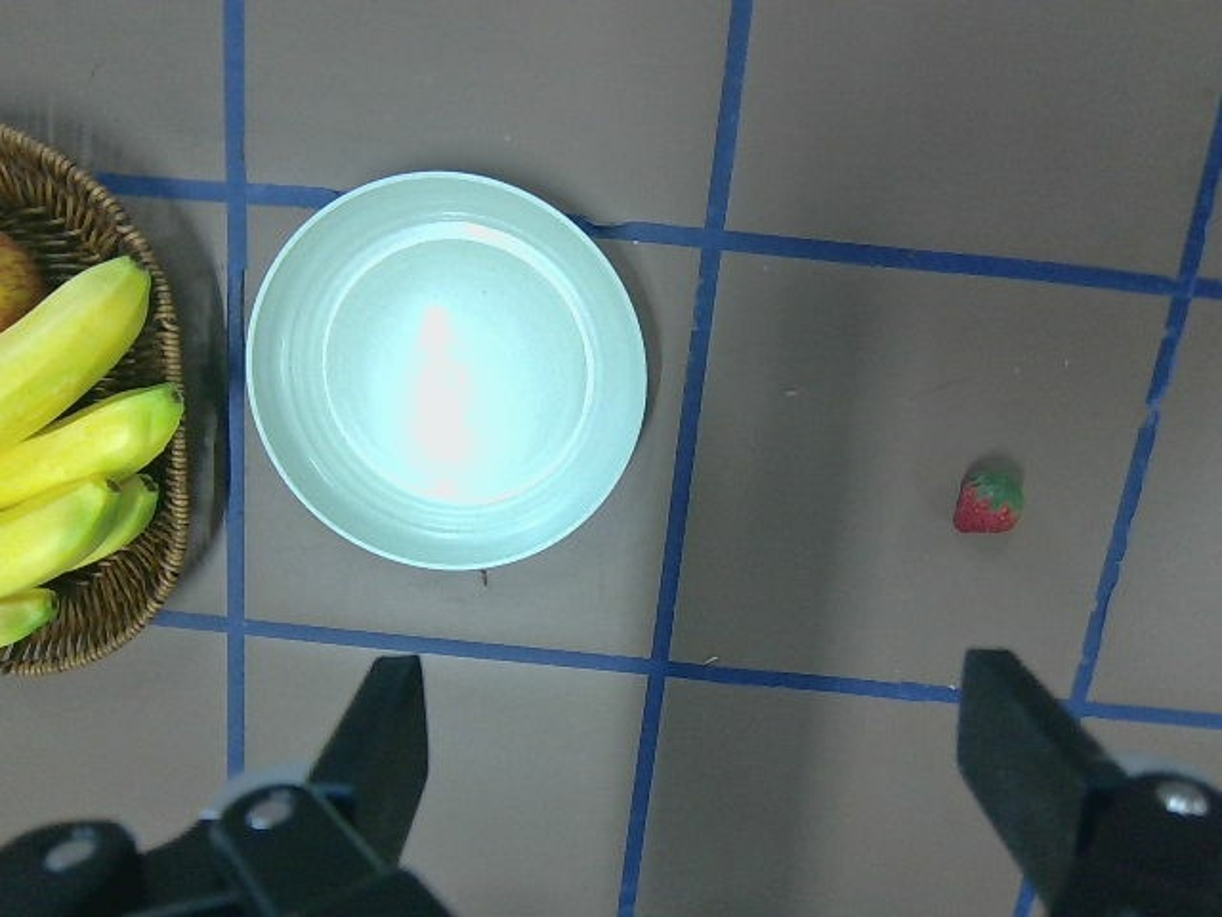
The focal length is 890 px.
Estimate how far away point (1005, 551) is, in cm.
48.3
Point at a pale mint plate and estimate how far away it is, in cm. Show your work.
Location: (447, 354)
Edge pixels: (249, 370), (646, 370)
Size in pixels = 646 - 249 = 397 px
Actual size ≈ 19.4 cm
Distance = focal length × actual size / size in pixels = 890 × 19.4 / 397 = 43.5 cm
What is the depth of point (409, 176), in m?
0.414
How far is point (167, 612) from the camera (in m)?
0.497
